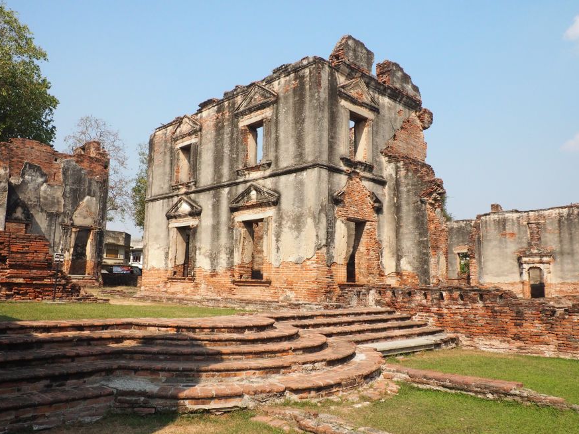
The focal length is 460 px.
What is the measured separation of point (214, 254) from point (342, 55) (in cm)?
734

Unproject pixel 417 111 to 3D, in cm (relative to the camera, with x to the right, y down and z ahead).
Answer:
(448, -369, 1628)

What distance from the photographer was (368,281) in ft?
44.1

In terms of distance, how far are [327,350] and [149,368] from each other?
2.78m

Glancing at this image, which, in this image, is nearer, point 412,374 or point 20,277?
point 412,374

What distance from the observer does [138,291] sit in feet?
64.0

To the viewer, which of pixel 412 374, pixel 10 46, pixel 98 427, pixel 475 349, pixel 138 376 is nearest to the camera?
pixel 98 427

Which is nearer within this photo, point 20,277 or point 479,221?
point 20,277

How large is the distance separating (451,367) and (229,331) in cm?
362

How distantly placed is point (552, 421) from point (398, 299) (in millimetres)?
6349

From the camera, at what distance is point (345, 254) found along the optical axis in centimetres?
1278

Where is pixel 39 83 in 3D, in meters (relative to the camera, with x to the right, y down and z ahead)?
(-13.10, -6.99, 24.23)

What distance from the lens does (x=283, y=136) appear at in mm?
13530

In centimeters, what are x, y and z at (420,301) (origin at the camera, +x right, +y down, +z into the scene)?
(305, 197, 1080)

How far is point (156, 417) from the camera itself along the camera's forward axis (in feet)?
14.9

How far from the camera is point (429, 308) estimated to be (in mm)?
10654

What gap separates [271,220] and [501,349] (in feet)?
22.1

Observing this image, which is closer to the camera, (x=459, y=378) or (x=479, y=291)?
(x=459, y=378)

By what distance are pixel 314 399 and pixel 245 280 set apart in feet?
28.2

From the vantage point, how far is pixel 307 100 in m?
12.9

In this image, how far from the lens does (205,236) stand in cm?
1558

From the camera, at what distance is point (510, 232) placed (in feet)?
79.4

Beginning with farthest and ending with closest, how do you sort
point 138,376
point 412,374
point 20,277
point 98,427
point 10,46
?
point 10,46, point 20,277, point 412,374, point 138,376, point 98,427
